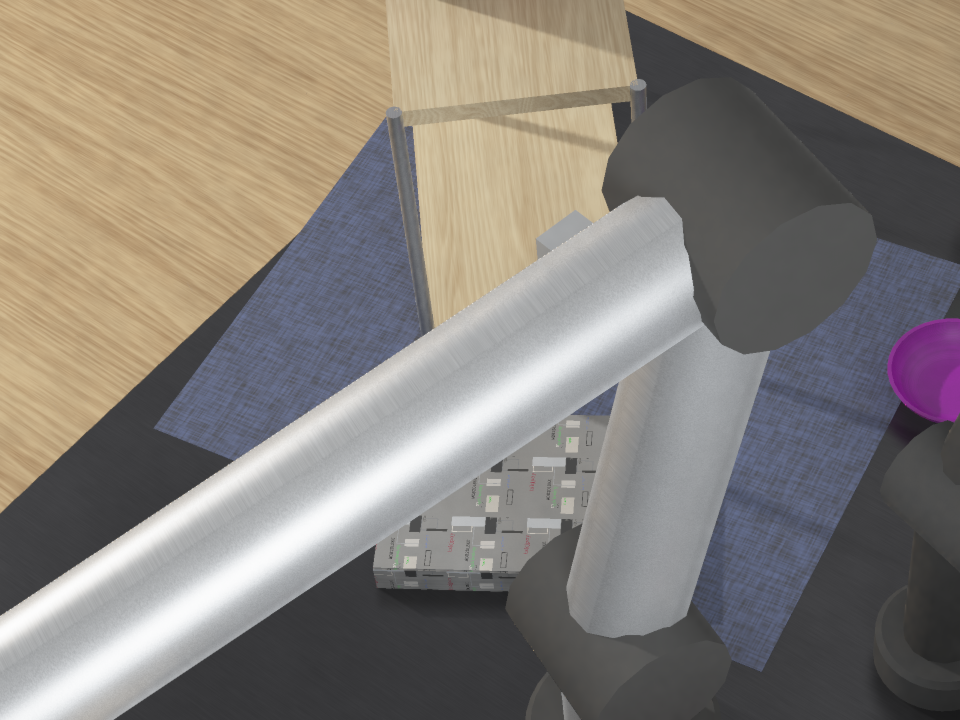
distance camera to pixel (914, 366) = 170 cm
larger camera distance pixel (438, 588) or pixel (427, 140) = Pixel (427, 140)
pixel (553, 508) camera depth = 163 cm
